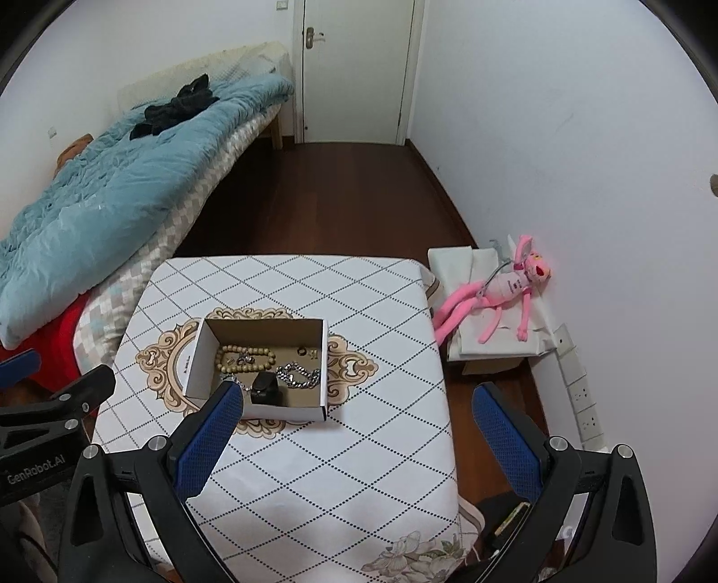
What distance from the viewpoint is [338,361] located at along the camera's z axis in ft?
1.31

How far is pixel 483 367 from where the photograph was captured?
0.76 metres

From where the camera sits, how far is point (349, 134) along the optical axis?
1.98m

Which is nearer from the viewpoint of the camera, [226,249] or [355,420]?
[355,420]

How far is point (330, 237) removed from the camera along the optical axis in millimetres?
1249

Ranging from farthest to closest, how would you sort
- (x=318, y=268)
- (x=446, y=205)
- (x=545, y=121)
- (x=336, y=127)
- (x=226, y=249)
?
(x=336, y=127) > (x=446, y=205) > (x=226, y=249) > (x=545, y=121) > (x=318, y=268)

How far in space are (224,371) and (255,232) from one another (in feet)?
3.39

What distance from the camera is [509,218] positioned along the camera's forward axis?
878 millimetres

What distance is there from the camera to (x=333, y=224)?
4.300 feet

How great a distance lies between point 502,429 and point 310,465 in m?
0.30

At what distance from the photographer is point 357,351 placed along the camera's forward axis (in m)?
0.41

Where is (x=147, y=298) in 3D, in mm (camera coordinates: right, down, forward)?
(-419, -14, 439)

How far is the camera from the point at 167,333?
39.9 cm

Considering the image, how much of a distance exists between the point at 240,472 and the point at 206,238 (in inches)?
48.31

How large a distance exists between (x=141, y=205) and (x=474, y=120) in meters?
1.33

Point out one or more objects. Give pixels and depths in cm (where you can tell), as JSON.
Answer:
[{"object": "silver chain", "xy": [299, 377]}, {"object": "blue duvet", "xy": [112, 180]}, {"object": "black watch", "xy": [265, 388], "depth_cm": 29.4}, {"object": "door", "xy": [359, 67], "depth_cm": 149.4}, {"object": "table", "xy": [359, 471], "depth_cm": 30.5}, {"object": "open white cardboard box", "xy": [192, 363], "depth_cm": 30.2}]

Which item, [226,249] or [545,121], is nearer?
[545,121]

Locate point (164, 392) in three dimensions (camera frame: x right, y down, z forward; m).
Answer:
(-0.297, 0.135, 0.337)
